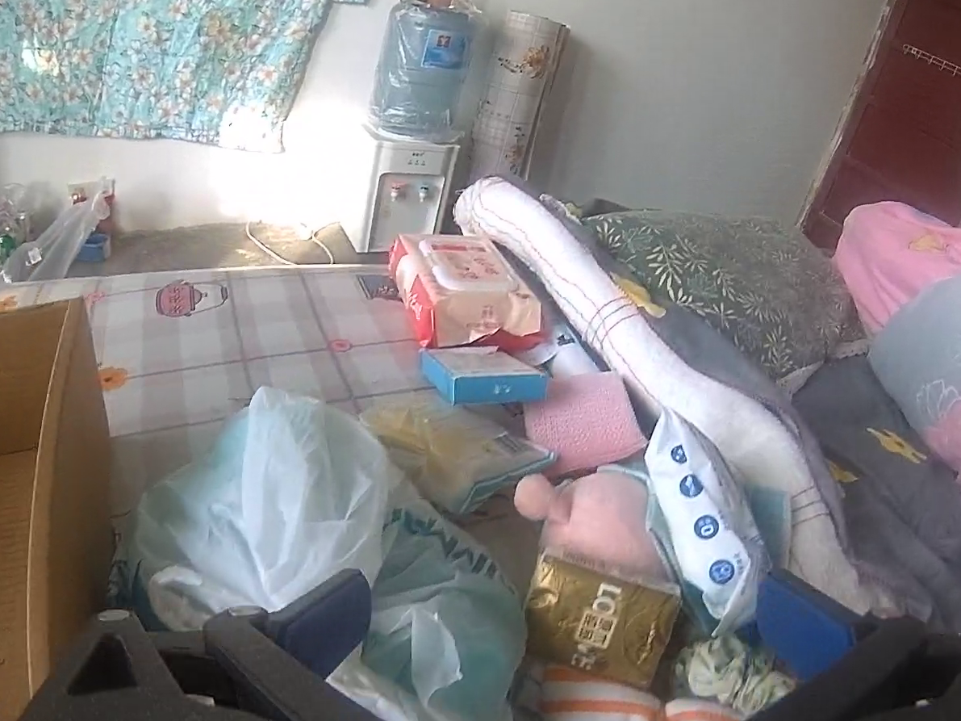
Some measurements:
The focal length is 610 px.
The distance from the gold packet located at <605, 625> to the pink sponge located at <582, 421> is 8 inches.
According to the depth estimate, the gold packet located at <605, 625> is 11 inches from the camera.
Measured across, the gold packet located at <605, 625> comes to 3 inches.
